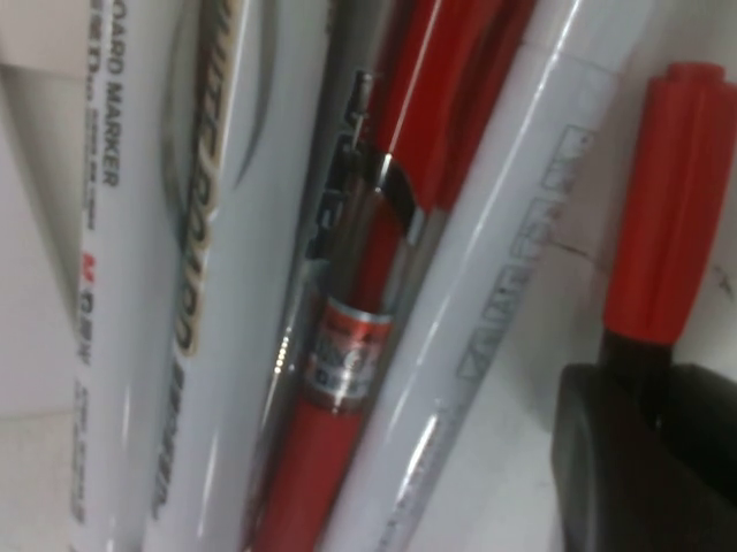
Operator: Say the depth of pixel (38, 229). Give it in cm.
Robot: 11.8 cm
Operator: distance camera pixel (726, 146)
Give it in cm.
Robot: 9.8 cm
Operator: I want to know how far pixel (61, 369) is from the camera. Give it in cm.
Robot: 12.8 cm
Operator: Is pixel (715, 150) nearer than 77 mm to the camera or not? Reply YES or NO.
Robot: NO
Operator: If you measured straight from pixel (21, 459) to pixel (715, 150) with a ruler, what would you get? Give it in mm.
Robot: 135 mm
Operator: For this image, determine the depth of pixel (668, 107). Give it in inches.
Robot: 3.9 in
